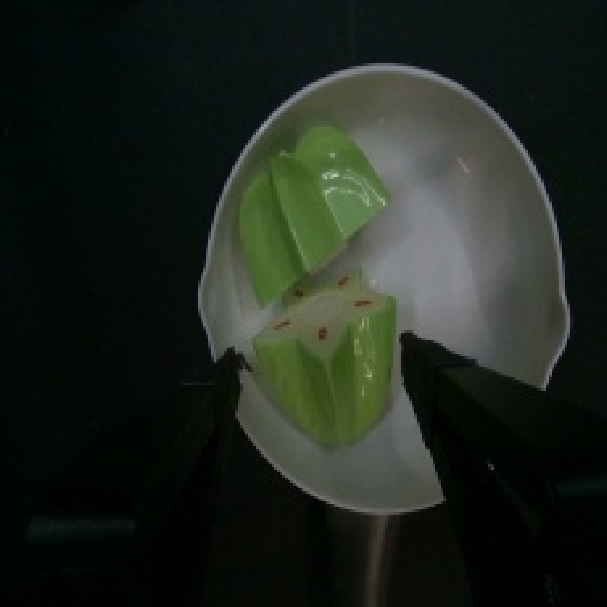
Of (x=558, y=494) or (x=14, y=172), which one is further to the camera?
(x=14, y=172)

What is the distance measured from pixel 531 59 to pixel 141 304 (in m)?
0.192

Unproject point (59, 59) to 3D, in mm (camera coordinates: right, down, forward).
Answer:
(-112, -84, 188)

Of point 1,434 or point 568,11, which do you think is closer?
point 568,11

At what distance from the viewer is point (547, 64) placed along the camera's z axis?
6.60 inches

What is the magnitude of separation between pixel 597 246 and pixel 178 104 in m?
0.191

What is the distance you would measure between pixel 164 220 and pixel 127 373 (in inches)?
2.47

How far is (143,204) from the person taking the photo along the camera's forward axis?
19.3 cm

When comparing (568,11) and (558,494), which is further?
(568,11)

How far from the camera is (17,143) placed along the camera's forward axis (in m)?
0.196

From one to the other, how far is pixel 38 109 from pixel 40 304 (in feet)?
0.235

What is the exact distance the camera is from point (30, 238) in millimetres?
203

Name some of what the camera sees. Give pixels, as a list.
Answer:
- starfruit (323,262)
- white bowl (468,199)

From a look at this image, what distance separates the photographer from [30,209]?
201 mm

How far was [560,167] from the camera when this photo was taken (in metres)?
0.174

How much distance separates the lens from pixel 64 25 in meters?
0.184

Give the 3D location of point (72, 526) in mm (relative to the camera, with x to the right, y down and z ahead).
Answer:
(-39, 29, 70)

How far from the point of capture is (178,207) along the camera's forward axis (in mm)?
191
